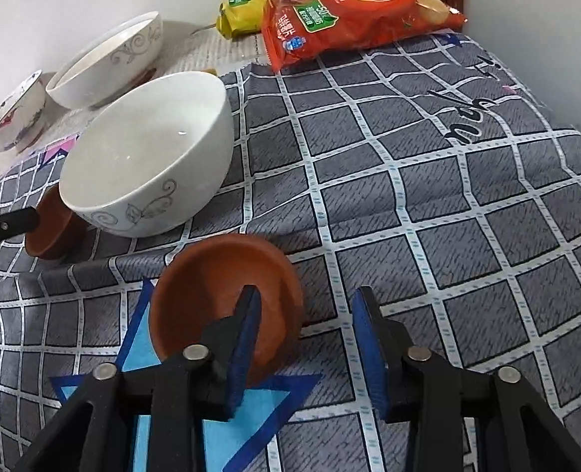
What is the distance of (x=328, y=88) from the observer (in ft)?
0.762

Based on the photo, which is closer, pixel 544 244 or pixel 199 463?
pixel 199 463

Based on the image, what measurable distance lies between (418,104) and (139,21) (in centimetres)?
44.7

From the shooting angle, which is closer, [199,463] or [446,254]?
[199,463]

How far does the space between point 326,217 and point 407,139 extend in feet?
0.228

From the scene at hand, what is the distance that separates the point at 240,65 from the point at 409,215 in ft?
0.762

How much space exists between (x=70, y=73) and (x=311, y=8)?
0.391 m

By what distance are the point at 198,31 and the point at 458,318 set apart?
504mm

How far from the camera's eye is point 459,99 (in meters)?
0.185

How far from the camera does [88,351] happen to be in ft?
0.509

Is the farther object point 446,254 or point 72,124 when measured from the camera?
point 72,124

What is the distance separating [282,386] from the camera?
0.126 m

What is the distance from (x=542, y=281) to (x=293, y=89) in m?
0.228

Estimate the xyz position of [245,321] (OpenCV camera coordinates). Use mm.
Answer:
(-15, 27, 95)

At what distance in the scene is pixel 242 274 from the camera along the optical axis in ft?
0.468

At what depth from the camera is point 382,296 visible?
0.444ft

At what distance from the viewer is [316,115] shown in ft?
0.664

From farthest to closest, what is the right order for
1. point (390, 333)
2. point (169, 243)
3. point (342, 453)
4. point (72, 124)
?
point (72, 124) → point (169, 243) → point (342, 453) → point (390, 333)

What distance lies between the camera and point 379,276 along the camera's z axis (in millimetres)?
141

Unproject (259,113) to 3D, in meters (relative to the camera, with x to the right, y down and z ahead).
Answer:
(-0.024, -0.091, 0.217)

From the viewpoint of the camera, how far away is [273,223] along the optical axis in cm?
15.8

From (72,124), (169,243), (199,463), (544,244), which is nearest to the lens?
(199,463)

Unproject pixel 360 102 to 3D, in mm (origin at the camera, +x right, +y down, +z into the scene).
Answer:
(50, -95, 201)
